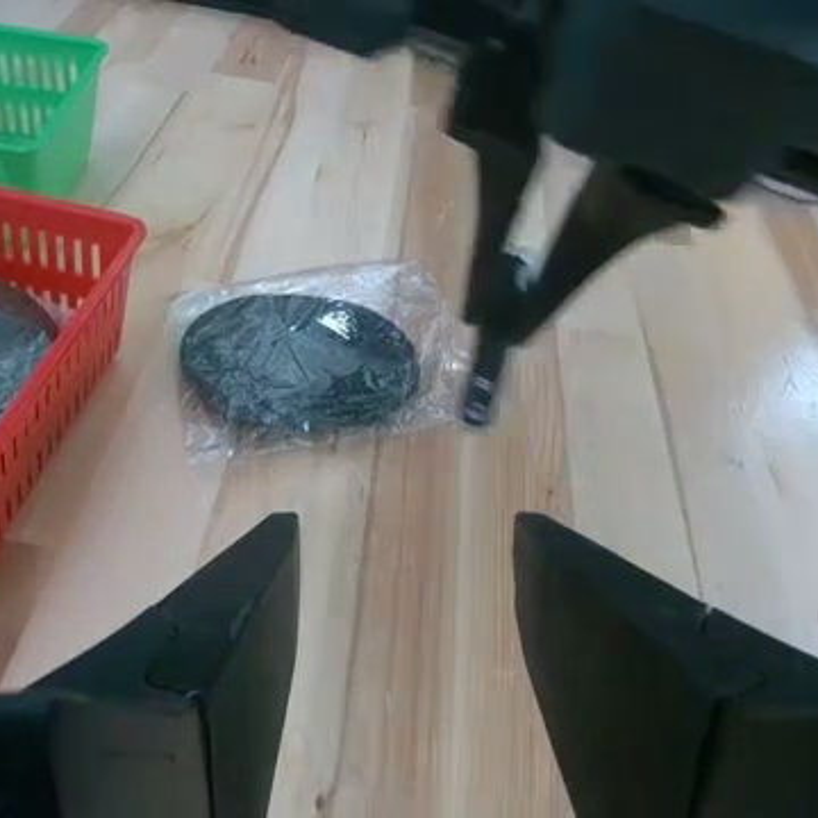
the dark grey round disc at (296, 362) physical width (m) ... 0.096
